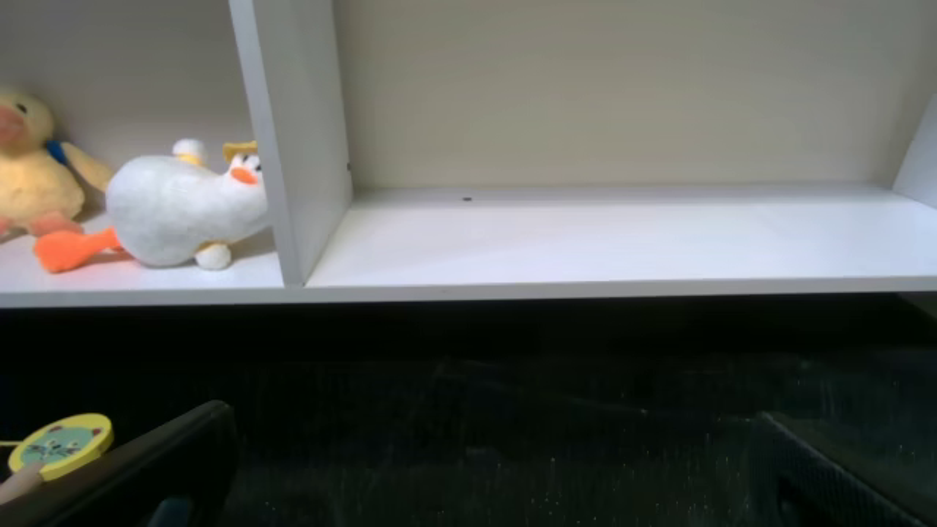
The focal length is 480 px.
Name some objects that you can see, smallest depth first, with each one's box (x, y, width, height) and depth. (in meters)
yellow round toy: [9, 414, 104, 68], 0.295 m
white plush duck: [35, 139, 233, 133], 0.311 m
yellow plush duck: [0, 91, 113, 146], 0.383 m

